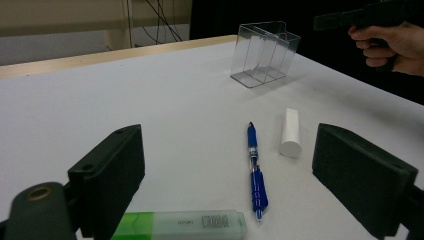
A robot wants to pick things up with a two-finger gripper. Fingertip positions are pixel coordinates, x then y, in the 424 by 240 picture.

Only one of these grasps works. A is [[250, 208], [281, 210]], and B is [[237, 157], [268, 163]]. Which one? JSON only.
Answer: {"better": "B", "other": "off_balance"}

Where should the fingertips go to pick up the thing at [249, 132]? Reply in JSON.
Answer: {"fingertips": [[240, 161], [266, 165]]}

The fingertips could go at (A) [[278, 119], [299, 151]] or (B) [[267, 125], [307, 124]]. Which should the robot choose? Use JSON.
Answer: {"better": "B", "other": "finger_hits_object"}

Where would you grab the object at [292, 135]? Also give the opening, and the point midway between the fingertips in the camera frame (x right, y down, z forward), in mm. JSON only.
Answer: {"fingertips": [[272, 129], [303, 137]], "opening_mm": 44, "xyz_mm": [110, 20, 310]}

